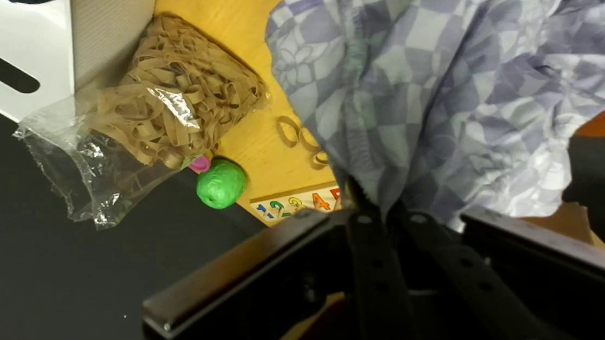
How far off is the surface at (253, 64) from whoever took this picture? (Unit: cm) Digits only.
50.7
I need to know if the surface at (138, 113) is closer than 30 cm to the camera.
no
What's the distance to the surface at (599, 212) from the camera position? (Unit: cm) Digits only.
140.9
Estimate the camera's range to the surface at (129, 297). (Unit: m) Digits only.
0.627
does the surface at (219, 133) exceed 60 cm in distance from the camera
no
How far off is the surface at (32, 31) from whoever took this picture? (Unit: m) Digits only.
0.554
